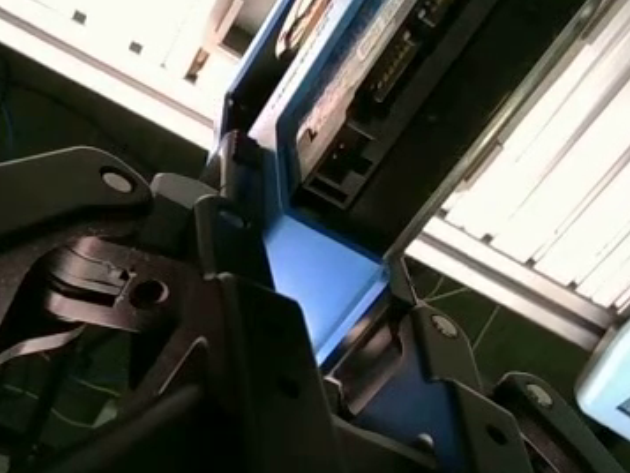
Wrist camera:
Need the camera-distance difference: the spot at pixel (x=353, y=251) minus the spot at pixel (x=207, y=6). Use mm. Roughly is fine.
about -296 mm
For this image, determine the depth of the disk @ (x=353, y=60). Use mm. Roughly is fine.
about 140 mm
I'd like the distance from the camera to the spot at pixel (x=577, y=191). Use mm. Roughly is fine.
about 500 mm
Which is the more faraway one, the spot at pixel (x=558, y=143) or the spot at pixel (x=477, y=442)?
the spot at pixel (x=558, y=143)
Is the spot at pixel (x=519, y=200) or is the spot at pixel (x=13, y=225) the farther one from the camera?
the spot at pixel (x=519, y=200)
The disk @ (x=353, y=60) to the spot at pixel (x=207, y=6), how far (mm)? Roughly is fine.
about 318 mm
